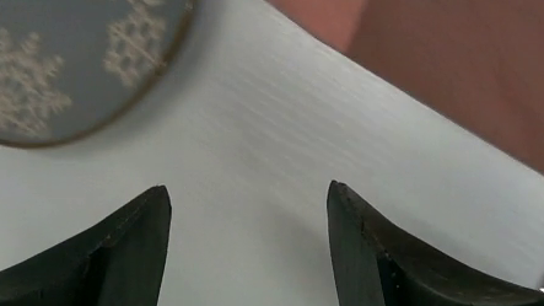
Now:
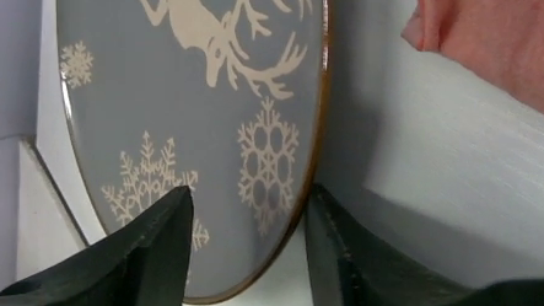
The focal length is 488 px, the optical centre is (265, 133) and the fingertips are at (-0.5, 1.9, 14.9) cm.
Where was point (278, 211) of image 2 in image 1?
[142, 71]
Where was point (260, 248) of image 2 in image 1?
[125, 94]
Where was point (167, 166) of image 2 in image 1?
[27, 56]
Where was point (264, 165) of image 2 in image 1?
[132, 46]
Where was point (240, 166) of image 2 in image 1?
[107, 49]
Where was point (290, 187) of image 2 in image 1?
[155, 55]
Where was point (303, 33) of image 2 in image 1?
out of view
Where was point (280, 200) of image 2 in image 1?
[145, 65]
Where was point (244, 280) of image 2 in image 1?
[94, 123]
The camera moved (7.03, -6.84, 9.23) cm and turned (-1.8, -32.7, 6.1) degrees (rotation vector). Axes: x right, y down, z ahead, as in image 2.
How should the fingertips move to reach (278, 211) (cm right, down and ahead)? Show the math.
Match in image 1: (142, 71)
Lens distortion: small
Without the rotation = (142, 71) rotated by (1.8, 32.7, -6.1) degrees = (421, 52)
Shift in y = 52 - 211 = -159 px
Pixels from centre = 52 - 133 = -81 px
Depth = (focal length × move down - pixels from centre × move ahead) / shift = (488 × (-6.84) - (-81) × 9.23) / (-159) = (-3337.92 - (-747.63)) / (-159) = -2590.29 / (-159) = 16.3 cm
Right of the camera = (x - centre x) × depth / focal length = (278 - 265) × 16.3 / 488 = 0.4 cm
Down from the camera = (y - centre y) × depth / focal length = (211 - 133) × 16.3 / 488 = 2.6 cm
From the fingertips = (right, down, depth) - fingertips = (0.4, 2.6, 16.3) - (-0.5, 1.9, 14.9) = (0.9, 0.7, 1.4) cm
If I closed now, would that point be between the fingertips? maybe
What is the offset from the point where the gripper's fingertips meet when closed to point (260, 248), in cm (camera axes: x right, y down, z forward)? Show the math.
Match in image 1: (125, 94)
Lens distortion: small
Without the rotation = (125, 94) rotated by (1.8, 32.7, -6.1) degrees = (406, 78)
Shift in y = 78 - 248 = -170 px
Pixels from centre = 78 - 133 = -55 px
Depth = (focal length × move down - pixels from centre × move ahead) / shift = (488 × (-6.84) - (-55) × 9.23) / (-170) = (-3337.92 - (-507.65)) / (-170) = -2830.27 / (-170) = 16.6 cm
Right of the camera = (x - centre x) × depth / focal length = (260 - 265) × 16.6 / 488 = -0.2 cm
Down from the camera = (y - centre y) × depth / focal length = (248 - 133) × 16.6 / 488 = 3.9 cm
From the fingertips = (right, down, depth) - fingertips = (-0.2, 3.9, 16.6) - (-0.5, 1.9, 14.9) = (0.3, 2.0, 1.7) cm
If I closed now, would that point be between the fingertips? no
